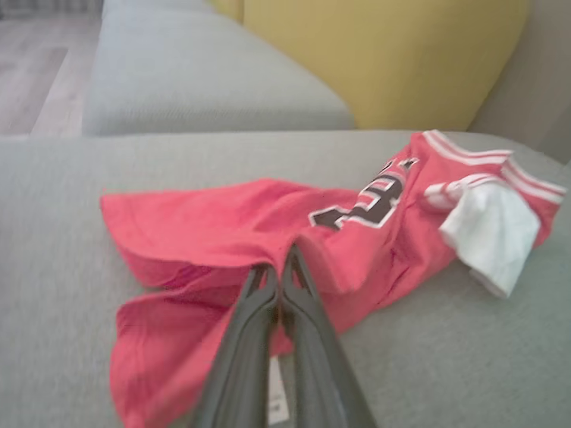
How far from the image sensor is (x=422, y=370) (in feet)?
0.586

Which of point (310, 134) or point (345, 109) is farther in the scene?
point (345, 109)

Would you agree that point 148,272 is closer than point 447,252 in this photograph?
Yes

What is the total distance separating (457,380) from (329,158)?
26.0 centimetres

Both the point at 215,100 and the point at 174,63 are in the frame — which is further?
the point at 174,63

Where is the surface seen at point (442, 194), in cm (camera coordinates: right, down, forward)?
(11.4, -1.4, 21.3)

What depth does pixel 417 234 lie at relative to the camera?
210 millimetres

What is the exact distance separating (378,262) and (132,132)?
0.479m

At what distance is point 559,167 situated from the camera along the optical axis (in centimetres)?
51.3

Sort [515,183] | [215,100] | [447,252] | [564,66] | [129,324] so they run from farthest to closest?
1. [564,66]
2. [215,100]
3. [515,183]
4. [447,252]
5. [129,324]

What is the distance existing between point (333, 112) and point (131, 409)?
2.140 ft

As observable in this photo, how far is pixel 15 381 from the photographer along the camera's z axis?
133mm

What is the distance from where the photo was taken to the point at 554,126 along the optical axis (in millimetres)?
655

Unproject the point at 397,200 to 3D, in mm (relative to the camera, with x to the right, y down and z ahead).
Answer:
(83, -10, 219)

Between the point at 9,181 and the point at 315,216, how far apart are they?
0.895 feet

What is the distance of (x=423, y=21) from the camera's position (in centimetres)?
57.4

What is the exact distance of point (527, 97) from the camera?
68.6cm

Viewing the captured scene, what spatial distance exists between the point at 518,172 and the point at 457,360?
20.1cm

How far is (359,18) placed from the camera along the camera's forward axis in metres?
0.705

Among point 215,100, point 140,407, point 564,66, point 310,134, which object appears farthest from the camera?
point 564,66

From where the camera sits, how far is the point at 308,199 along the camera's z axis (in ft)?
0.780

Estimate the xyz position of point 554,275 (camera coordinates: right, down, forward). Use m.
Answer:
(0.256, 0.058, 0.271)

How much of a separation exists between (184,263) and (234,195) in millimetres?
87
